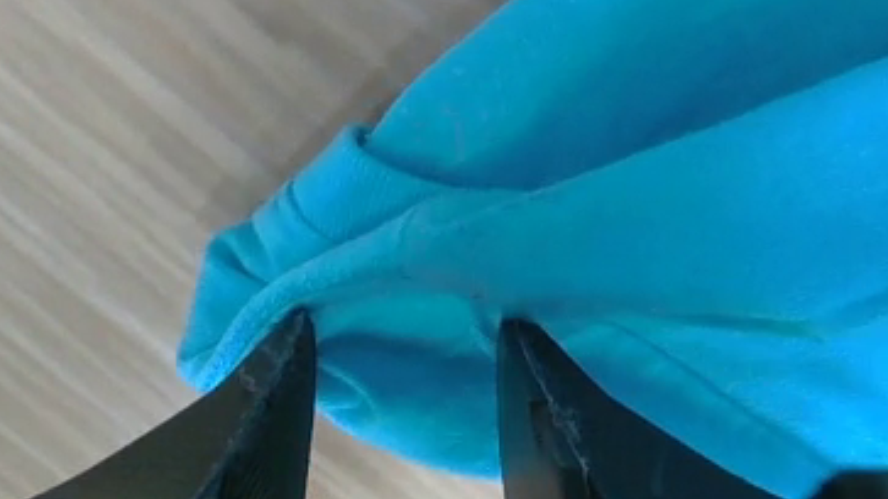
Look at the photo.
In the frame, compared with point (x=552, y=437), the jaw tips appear higher.
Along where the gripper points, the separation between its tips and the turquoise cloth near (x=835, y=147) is 0.6 cm.
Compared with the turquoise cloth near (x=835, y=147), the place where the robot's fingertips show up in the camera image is lower.
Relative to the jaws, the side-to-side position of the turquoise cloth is 5.6 cm right.
